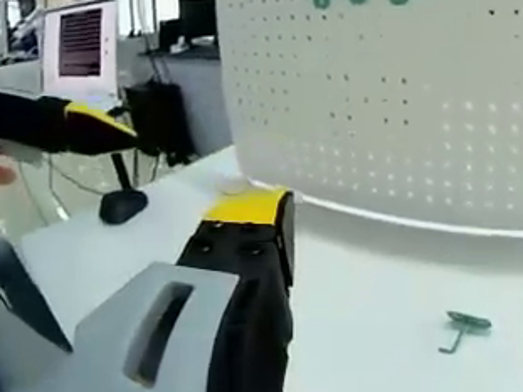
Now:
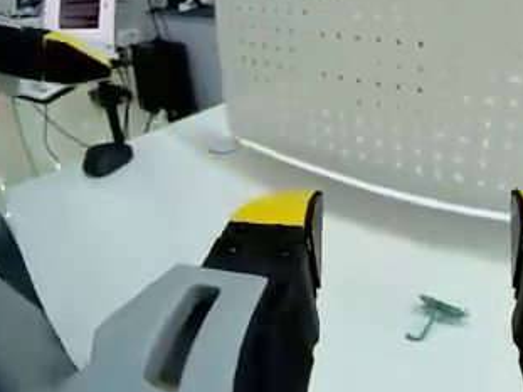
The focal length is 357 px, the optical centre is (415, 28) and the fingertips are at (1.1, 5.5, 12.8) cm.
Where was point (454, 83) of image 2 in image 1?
[457, 114]
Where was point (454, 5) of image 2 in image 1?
[453, 43]
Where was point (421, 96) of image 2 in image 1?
[426, 129]
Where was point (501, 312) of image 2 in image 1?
out of view
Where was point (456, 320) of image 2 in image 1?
[483, 331]
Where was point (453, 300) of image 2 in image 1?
[478, 313]
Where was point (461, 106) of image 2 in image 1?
[465, 135]
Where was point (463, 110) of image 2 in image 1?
[467, 138]
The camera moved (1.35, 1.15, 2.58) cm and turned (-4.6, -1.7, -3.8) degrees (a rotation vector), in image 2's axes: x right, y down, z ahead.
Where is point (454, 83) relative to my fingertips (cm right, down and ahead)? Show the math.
In image 1: (457, 114)
Lens distortion: small
Corrected for the turn = (457, 114) rotated by (4.6, 1.7, 3.8) degrees = (462, 87)
Disparity in x = 462 - 454 = 8 px, too small to triangulate
Depth: about 37.0 cm
Right of the camera = (x - centre x) * depth / focal length = (454 - 415) * 37.0 / 357 = 4.0 cm
Down from the camera = (y - centre y) * depth / focal length = (83 - 28) * 37.0 / 357 = 5.7 cm
From the fingertips = (right, down, depth) - fingertips = (4.0, 5.7, 37.0) - (1.1, 5.5, 12.8) = (2.9, 0.2, 24.2) cm
If I closed now, would that point be between the fingertips? no
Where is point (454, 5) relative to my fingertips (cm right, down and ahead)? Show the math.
In image 1: (453, 43)
Lens distortion: small
Corrected for the turn = (453, 43) rotated by (4.6, 1.7, 3.8) degrees = (464, 17)
Disparity in y = 17 - 5 = 12 px
Pixels from centre = 17 - 28 = -11 px
Depth = (focal length * move down - pixels from centre * move ahead) / disparity = (357 * 1.15 - (-11) * 2.58) / 12 = (410.55 - (-28.38)) / 12 = 438.93 / 12 = 36.6 cm
Right of the camera = (x - centre x) * depth / focal length = (454 - 415) * 36.6 / 357 = 4.0 cm
Down from the camera = (y - centre y) * depth / focal length = (5 - 28) * 36.6 / 357 = -2.4 cm
From the fingertips = (right, down, depth) - fingertips = (4.0, -2.4, 36.6) - (1.1, 5.5, 12.8) = (2.9, -7.9, 23.8) cm
If I closed now, would that point be between the fingertips? no
